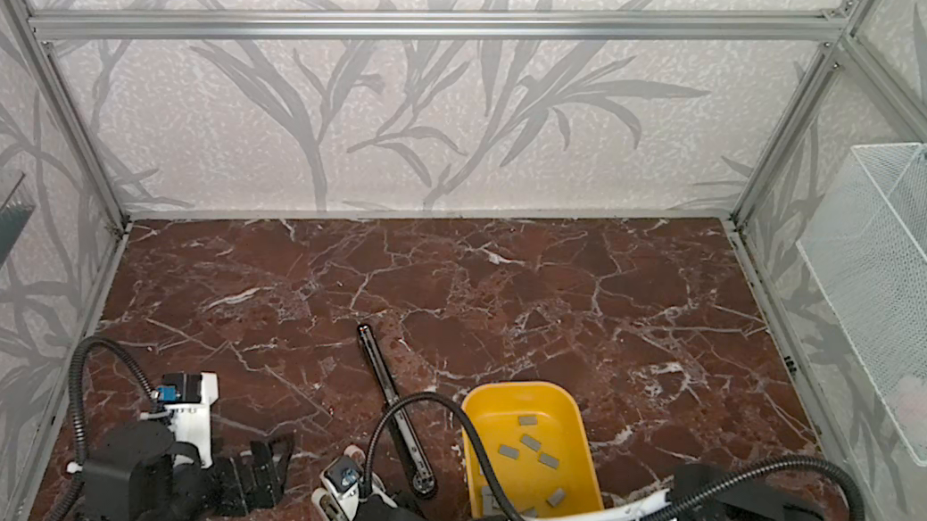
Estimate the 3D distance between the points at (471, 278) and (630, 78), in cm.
41.8
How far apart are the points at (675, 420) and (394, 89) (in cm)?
67.6
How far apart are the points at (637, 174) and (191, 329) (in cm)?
84.6
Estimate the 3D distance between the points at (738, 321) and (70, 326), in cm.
112.6
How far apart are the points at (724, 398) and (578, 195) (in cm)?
45.3
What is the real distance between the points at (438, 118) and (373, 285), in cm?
30.8
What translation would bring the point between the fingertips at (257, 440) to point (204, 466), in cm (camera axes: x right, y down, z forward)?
-2.8, -0.1, -10.1
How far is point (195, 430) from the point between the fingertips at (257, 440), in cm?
10.7
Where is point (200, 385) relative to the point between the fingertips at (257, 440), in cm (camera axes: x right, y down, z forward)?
-3.7, -7.5, -8.6
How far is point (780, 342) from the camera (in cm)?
109.2
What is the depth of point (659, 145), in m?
1.17
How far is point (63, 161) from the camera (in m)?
1.10
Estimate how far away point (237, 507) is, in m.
0.63
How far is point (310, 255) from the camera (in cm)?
117.8
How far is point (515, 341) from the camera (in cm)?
106.4
